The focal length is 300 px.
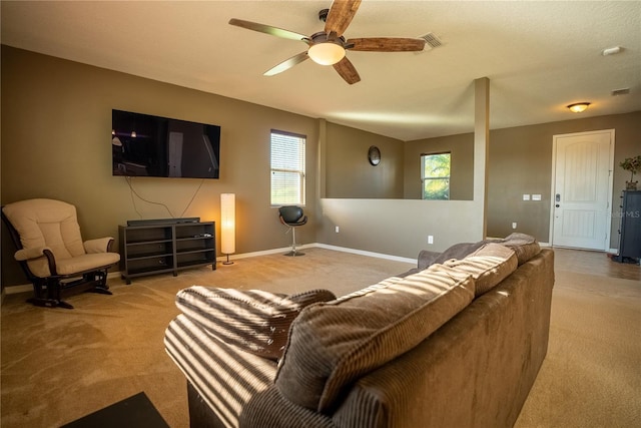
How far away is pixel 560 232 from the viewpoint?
5984mm

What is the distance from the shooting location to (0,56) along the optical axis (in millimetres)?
3090

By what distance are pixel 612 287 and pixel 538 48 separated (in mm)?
2798

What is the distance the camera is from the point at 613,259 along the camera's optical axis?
4848 mm

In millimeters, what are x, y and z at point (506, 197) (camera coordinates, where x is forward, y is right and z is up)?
(6691, 4122, 355)

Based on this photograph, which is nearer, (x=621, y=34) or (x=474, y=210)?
(x=621, y=34)

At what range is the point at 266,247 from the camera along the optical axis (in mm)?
5406

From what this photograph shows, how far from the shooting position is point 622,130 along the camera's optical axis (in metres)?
5.34

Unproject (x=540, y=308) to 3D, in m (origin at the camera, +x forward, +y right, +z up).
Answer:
(1.65, 1.20, -0.51)

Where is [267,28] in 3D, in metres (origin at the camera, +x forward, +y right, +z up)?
(2.33, -0.41, 1.43)

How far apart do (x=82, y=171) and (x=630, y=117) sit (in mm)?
8518

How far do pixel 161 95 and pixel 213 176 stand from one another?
1.27 m

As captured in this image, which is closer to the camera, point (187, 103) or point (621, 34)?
point (621, 34)

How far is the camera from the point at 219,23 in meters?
2.71

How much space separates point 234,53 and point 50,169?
2.45 m

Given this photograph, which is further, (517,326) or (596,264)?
(596,264)

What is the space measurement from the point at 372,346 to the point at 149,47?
3.74 metres

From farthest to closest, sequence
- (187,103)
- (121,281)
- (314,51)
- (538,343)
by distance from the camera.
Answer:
1. (187,103)
2. (121,281)
3. (314,51)
4. (538,343)

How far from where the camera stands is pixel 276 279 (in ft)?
12.5

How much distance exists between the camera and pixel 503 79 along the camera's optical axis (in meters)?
3.97

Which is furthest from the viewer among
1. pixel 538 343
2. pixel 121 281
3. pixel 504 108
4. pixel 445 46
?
pixel 504 108

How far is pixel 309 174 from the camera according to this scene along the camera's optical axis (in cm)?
604

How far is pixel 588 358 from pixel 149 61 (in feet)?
15.9
